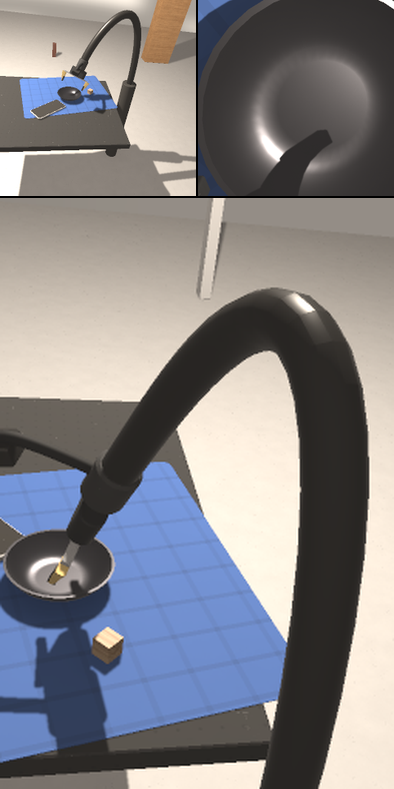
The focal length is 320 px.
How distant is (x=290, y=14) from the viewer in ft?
0.513

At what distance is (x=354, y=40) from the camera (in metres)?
0.173

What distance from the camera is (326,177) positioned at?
7.41 inches

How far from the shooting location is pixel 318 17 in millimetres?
162

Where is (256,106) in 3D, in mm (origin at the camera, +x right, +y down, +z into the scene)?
(-21, 5, 176)

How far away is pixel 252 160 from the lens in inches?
6.90

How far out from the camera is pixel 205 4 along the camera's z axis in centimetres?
16.7

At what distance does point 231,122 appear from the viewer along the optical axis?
0.168 metres

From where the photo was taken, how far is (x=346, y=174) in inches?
7.43

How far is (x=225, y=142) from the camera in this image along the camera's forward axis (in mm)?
165
